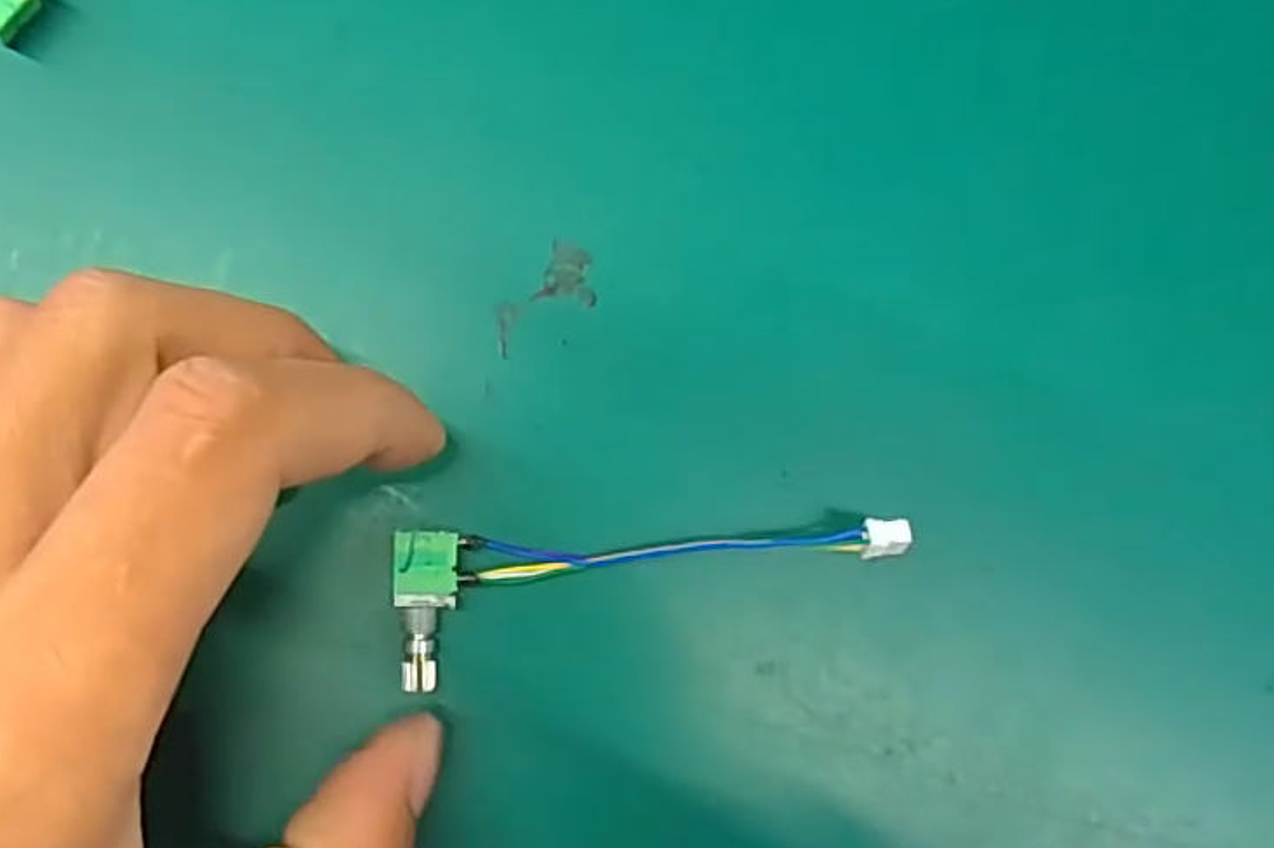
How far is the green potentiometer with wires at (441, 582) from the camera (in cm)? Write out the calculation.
Endpoints: (393, 564), (912, 545)
Real size ≈ 9.6 cm
Size in the image = √((912 - 393)² + (564 - 545)²) = 519 px
Focal length ≈ 1000 px
Depth = focal length × real size / size in the image = 1000 × 9.6 / 519 = 18.5 cm
